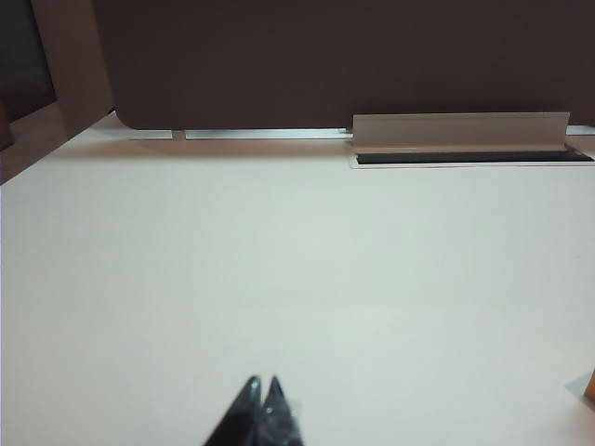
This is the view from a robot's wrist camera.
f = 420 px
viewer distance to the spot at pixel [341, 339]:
328 mm
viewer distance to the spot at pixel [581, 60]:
703 mm
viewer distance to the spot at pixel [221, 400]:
279 mm
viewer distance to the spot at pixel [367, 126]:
734 mm
